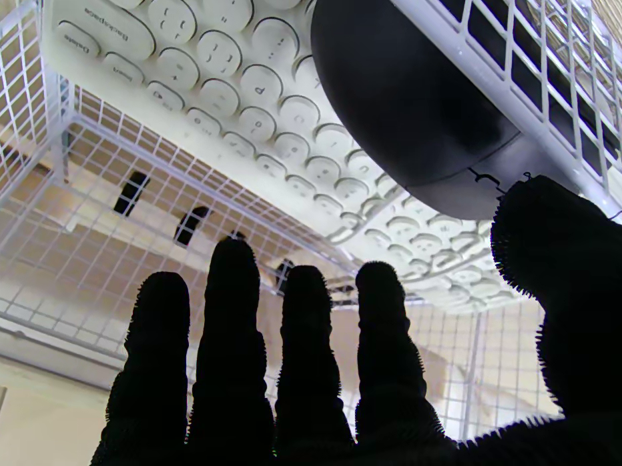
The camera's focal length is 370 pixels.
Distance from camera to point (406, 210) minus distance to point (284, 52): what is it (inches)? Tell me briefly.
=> About 2.1 in further away.
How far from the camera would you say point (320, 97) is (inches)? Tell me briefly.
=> The camera is 5.8 in from point (320, 97).
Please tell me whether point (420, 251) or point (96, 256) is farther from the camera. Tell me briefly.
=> Point (96, 256).
